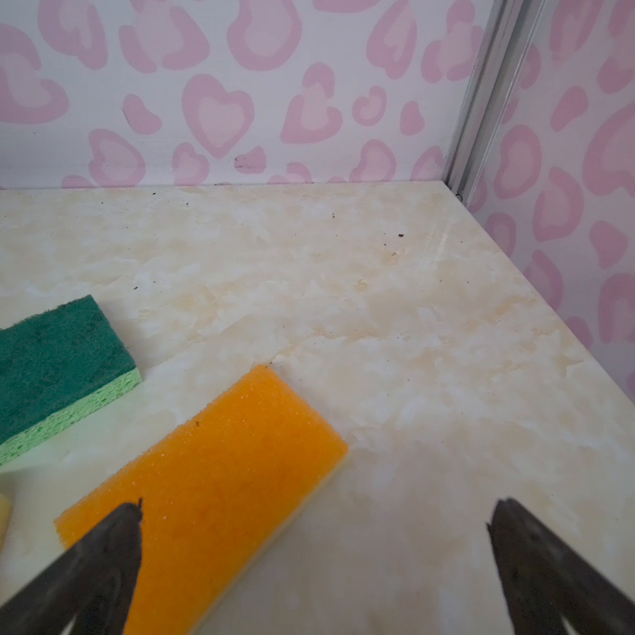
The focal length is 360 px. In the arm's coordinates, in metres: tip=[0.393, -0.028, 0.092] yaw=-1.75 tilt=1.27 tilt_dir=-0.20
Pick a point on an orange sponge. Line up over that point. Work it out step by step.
Orange sponge: pixel (217, 472)
Going straight down, the gripper lands at: (303, 597)
Gap right in the image ≈ -0.041 m
Gap up in the image ≈ 0.042 m
Image right, in the arm's axes = (cos(yaw), sin(yaw)) = (cos(-1.75), sin(-1.75)) = (-0.178, -0.984)
Image up, in the arm's axes = (-sin(yaw), cos(yaw)) = (0.984, -0.178)
Move = gap right × image right + gap up × image up = -0.041 × (-0.178, -0.984) + 0.042 × (0.984, -0.178) = (0.049, 0.033) m
Goal = tip + move = (0.393, -0.028) + (0.049, 0.033) = (0.442, 0.005) m
Distance to move = √(0.049² + 0.033²) = 0.059 m
Lined up before moving (within 0.02 m)? 0.059 ≥ 0.02, so no
